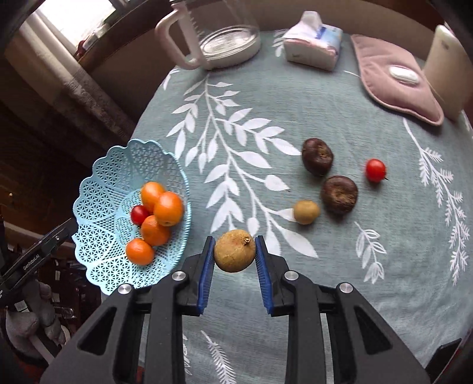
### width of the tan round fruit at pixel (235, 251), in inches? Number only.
1.0

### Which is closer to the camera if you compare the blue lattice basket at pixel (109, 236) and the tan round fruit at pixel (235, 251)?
tan round fruit

